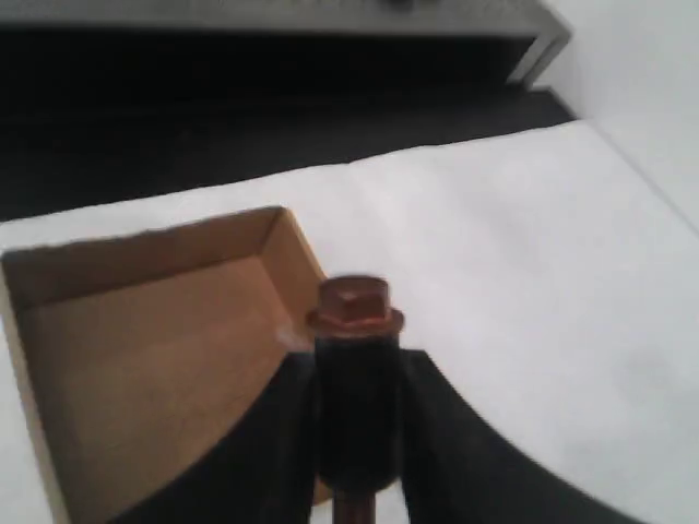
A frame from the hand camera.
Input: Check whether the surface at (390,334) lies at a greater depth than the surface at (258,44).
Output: Nope
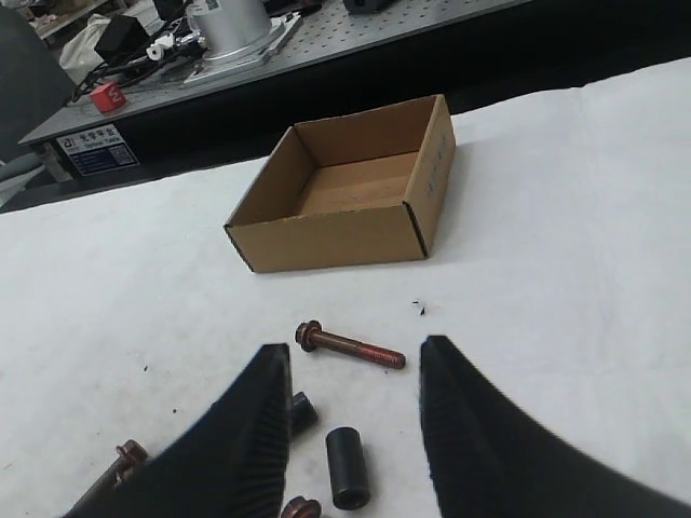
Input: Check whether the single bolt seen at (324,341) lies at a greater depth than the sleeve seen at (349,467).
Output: Yep
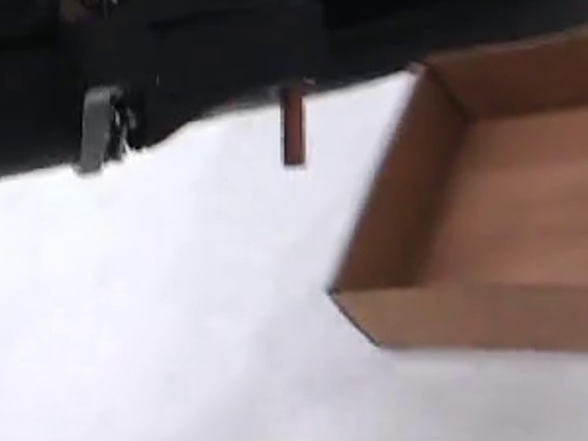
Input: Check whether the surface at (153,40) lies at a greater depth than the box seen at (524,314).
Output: Nope
